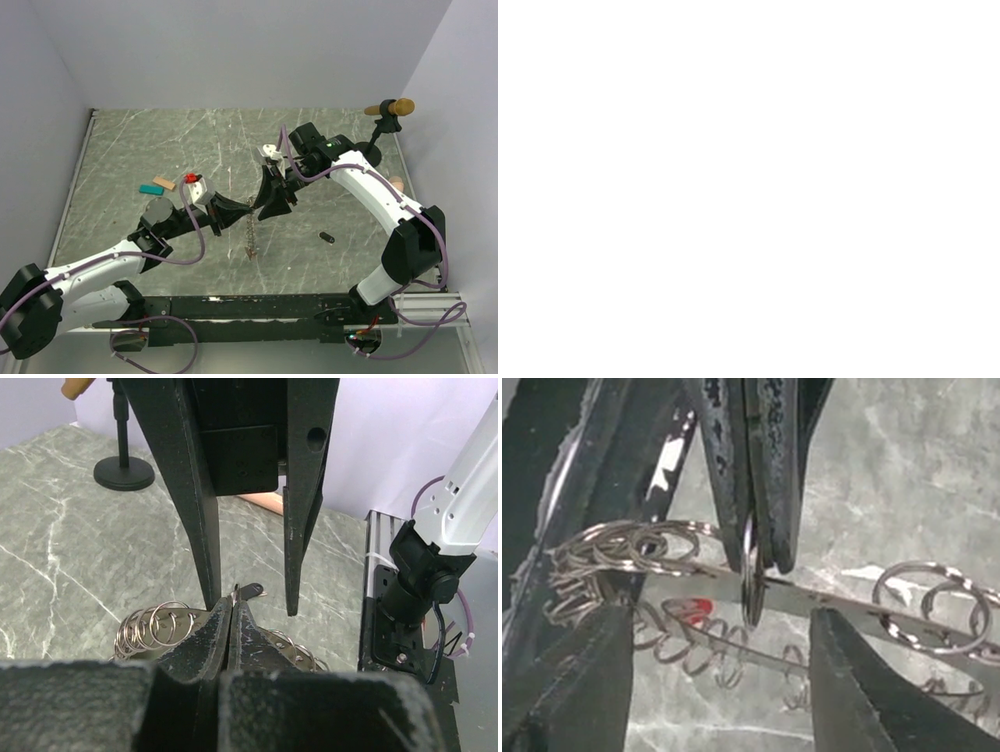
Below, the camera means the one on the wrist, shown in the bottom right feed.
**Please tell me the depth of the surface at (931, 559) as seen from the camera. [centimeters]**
About 38.0cm.

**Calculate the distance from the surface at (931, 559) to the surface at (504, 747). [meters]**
It comes to 0.318m.

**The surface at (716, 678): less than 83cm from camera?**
Yes

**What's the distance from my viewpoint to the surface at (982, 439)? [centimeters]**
Roughly 38.3cm from the viewpoint.

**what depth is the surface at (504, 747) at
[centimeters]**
That's 8.3cm.

